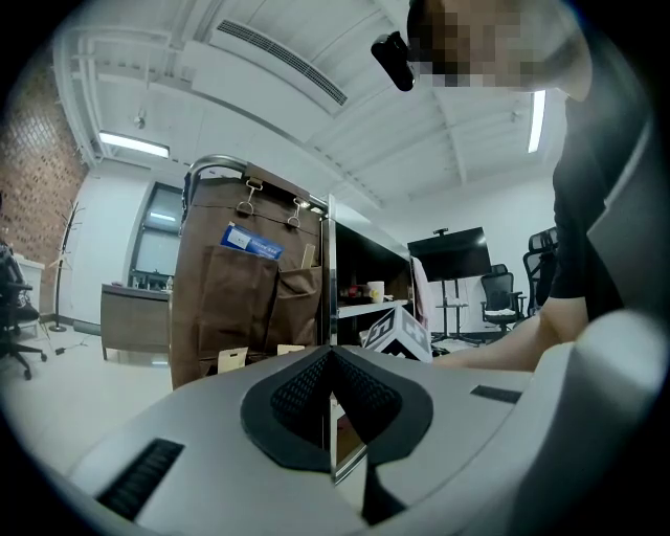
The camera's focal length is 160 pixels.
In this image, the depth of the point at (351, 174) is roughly 2828 millimeters.
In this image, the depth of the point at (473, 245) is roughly 2627 millimeters.
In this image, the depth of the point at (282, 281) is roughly 253 millimeters.
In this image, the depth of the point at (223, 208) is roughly 239 millimeters.
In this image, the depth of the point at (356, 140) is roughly 2048 millimeters.
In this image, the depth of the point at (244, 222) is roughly 261 millimeters.
